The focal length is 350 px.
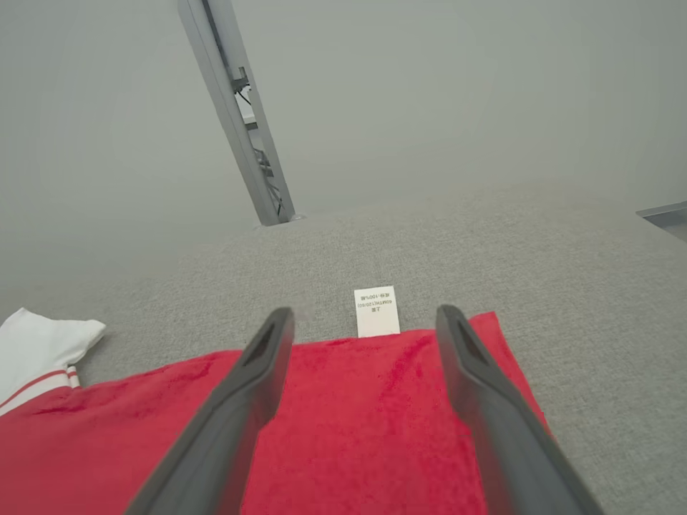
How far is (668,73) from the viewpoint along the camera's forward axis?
2.001 feet

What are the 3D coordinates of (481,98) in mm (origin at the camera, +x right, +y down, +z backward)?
(237, -272, -612)

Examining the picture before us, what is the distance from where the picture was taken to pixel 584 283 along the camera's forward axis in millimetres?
219

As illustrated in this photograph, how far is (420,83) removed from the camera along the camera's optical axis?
0.594 m

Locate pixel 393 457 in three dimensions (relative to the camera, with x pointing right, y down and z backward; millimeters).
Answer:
(21, 83, -139)

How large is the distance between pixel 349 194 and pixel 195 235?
302 millimetres

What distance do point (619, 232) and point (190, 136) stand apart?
1.971 ft

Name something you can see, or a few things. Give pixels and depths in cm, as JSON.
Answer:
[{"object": "label", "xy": [376, 310], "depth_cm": 20.3}]

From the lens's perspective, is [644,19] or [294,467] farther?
[644,19]

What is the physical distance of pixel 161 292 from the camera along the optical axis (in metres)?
0.301

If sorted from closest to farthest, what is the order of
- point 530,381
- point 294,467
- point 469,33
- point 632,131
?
point 294,467
point 530,381
point 469,33
point 632,131

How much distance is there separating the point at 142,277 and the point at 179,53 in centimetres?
38.3

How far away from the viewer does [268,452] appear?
15.2cm

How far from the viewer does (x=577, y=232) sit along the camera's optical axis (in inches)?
10.68

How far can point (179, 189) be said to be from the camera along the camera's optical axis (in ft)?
2.105

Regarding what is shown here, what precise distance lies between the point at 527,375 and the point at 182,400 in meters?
0.180

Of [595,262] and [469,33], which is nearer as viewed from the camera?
[595,262]

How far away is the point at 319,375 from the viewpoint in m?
0.181
